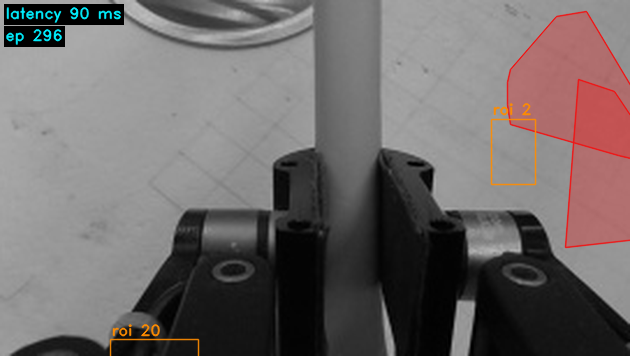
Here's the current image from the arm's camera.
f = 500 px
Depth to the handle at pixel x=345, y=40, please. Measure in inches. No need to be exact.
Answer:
around 3 inches
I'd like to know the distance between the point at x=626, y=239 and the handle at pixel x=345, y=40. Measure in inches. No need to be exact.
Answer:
around 8 inches
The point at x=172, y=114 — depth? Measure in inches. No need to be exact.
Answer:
around 9 inches
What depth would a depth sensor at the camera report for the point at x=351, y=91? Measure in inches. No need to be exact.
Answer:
around 3 inches
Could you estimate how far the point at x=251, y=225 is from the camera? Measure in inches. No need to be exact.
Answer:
around 3 inches
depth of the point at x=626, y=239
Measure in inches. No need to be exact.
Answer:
around 9 inches
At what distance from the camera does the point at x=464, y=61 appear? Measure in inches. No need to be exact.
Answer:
around 11 inches
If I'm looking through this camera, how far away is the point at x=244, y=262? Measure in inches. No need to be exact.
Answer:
around 3 inches
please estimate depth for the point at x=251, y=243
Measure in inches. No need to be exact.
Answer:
around 3 inches
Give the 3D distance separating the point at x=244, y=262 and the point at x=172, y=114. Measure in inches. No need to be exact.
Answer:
around 7 inches
